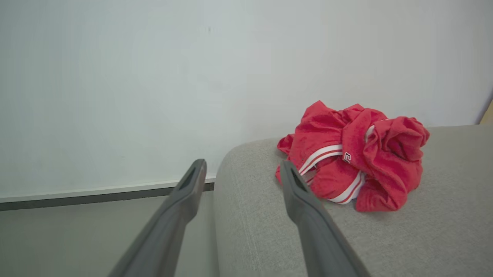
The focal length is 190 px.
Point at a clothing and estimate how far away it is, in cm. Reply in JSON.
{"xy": [358, 162], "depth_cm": 24.5}
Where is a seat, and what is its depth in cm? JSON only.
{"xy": [269, 238], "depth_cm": 24.5}
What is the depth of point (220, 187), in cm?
40.6
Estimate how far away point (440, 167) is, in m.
0.323
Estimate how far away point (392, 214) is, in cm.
24.4
